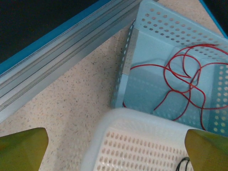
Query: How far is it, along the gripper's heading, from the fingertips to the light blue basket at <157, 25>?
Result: About 24.7 centimeters
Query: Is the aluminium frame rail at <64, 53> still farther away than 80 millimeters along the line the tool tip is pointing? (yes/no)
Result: Yes
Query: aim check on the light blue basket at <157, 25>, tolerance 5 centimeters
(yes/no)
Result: No
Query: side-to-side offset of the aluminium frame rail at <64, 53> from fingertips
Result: Left 10.2 centimeters
